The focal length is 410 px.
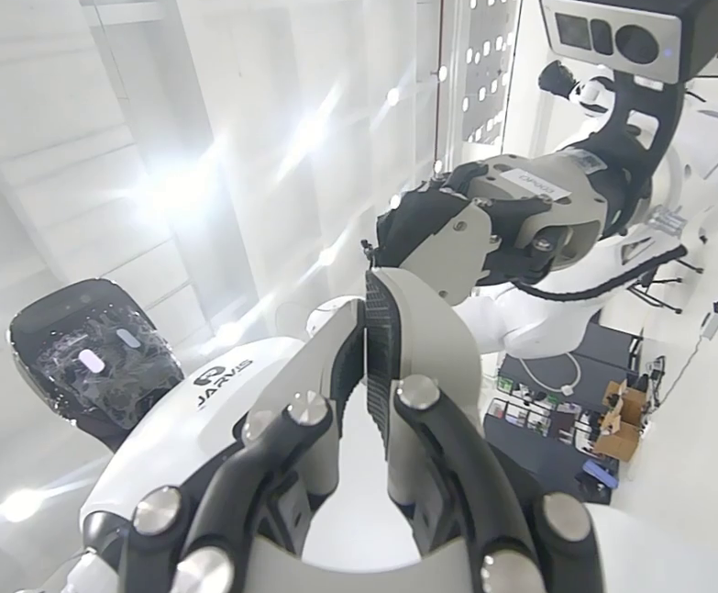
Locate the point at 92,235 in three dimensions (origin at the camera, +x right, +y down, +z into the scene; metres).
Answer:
(-2.565, -0.591, 3.949)

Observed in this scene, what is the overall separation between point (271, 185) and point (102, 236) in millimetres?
1979

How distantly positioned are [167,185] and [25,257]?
56.14 inches

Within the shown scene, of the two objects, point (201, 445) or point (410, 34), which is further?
point (410, 34)

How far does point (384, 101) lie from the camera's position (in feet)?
20.649

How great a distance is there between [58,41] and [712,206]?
15.437ft

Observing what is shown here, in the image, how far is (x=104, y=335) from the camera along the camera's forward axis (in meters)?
0.549

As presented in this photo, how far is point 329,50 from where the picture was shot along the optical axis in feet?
17.381

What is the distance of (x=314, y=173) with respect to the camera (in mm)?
5596

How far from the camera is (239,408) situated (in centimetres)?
39.8

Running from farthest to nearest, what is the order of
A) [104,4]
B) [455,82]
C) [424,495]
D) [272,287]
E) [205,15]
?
[455,82]
[272,287]
[205,15]
[104,4]
[424,495]

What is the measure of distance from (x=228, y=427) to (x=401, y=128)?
7055 mm

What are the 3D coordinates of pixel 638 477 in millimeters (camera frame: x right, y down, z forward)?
(2427, 1567, 3528)

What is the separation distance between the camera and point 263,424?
3.32 inches

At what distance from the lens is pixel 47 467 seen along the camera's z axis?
3.961 m

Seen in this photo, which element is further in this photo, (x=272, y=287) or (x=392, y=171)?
(x=392, y=171)

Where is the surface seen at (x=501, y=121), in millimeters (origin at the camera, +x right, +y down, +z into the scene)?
(2506, -3085, 7109)

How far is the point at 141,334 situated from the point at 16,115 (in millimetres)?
4030

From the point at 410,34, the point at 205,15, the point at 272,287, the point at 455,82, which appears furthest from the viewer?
the point at 455,82

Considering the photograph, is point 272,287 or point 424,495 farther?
point 272,287

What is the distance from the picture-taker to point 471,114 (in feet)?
23.835

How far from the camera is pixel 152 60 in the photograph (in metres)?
3.990

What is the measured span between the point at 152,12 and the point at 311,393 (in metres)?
5.057
